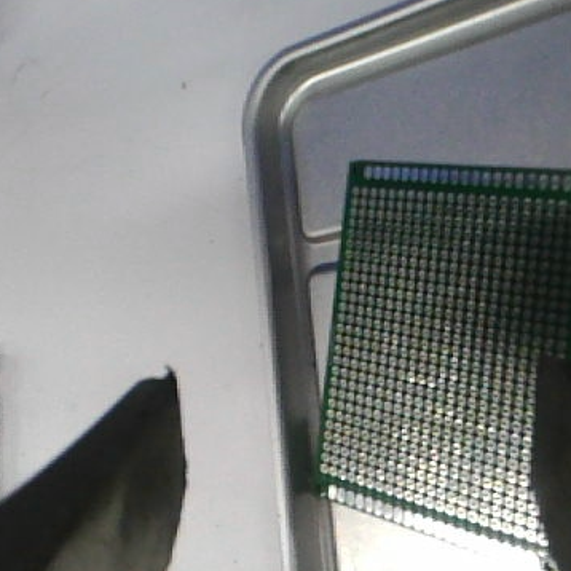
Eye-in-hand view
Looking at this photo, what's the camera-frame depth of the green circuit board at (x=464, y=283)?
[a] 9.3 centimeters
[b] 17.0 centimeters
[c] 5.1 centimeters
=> b
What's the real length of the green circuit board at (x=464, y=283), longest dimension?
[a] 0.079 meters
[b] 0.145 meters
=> a
